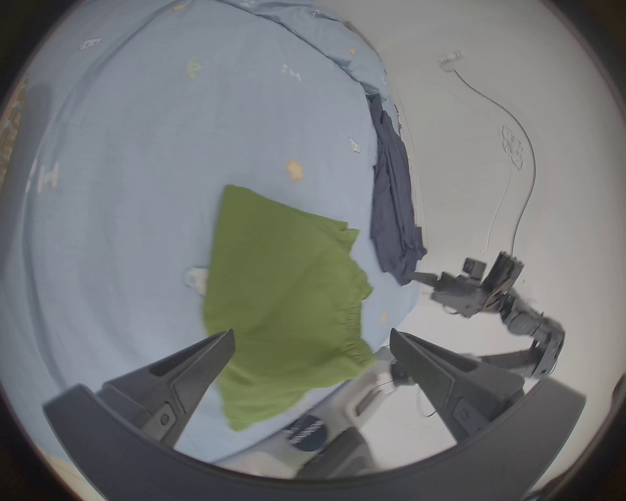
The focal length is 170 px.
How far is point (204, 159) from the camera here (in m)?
0.161

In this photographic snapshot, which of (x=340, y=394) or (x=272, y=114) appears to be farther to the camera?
(x=340, y=394)

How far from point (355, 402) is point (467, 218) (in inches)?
32.75

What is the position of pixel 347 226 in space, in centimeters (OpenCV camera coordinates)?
(6.7, -4.6, 31.7)

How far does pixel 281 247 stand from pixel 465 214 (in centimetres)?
85.1

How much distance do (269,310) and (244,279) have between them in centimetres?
4.7

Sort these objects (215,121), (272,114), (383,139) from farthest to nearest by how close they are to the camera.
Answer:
1. (383,139)
2. (272,114)
3. (215,121)

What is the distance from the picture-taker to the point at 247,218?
177mm

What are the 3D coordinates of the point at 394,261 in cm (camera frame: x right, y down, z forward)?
(26.2, 3.2, 50.2)

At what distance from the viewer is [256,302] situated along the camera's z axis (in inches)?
6.99

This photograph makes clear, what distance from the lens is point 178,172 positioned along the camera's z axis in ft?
0.465

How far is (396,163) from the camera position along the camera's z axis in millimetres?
588

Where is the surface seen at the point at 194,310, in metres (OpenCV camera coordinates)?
(-0.126, 0.063, 0.152)

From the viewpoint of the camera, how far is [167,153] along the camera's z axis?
131 mm

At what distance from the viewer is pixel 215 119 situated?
16.4cm

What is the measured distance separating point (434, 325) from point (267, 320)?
0.875m

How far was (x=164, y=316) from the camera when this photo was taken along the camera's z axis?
13.0 centimetres

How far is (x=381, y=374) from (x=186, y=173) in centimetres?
59.5

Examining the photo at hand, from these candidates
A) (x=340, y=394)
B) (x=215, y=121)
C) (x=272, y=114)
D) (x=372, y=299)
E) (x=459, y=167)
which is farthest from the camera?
(x=459, y=167)

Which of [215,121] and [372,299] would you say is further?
[372,299]

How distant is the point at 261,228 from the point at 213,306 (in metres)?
0.099

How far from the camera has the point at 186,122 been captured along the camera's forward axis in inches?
5.51

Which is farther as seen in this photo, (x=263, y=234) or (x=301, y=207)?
(x=301, y=207)
